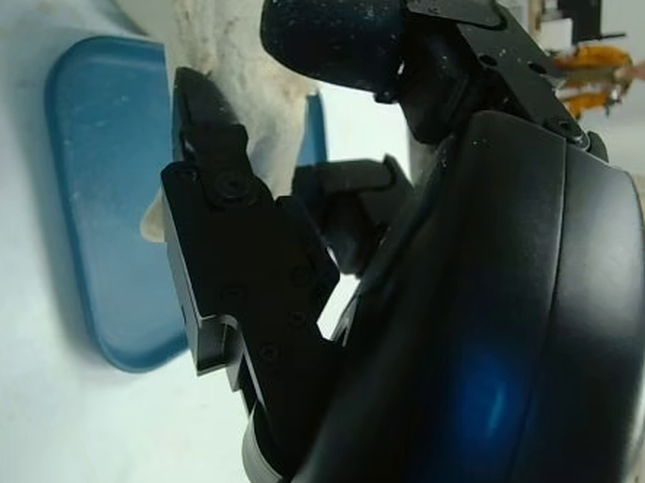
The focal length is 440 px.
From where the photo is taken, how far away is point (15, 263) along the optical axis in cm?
19.5

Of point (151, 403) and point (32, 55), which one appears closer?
point (32, 55)

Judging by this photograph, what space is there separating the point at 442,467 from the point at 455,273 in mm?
22

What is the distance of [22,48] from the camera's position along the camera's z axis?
186mm

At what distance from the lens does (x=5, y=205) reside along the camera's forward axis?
0.616ft

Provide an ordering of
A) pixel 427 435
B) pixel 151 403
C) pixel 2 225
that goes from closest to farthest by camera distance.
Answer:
pixel 427 435 → pixel 2 225 → pixel 151 403

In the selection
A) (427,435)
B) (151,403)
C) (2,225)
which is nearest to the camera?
(427,435)

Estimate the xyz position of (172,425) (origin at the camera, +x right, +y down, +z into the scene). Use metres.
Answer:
(-0.093, 0.114, 0.283)

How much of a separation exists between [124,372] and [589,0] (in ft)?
14.513

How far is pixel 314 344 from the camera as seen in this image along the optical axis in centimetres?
7.2

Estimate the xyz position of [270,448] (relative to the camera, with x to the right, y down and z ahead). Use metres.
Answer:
(-0.007, 0.030, 0.066)

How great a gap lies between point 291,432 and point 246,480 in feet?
1.081

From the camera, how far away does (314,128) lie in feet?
1.273

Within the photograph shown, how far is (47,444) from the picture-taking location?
21.6cm

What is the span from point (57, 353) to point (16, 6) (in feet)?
0.515

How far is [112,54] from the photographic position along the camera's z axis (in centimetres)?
21.5

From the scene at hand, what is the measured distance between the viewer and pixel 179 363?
0.284m

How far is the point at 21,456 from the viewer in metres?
0.205

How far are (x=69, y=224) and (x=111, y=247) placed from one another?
0.024 meters

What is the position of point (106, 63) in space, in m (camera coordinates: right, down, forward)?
(-0.106, -0.088, 0.214)

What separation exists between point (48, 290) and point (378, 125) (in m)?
0.416

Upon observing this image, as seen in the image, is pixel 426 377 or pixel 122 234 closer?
pixel 426 377

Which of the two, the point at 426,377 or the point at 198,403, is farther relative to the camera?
the point at 198,403
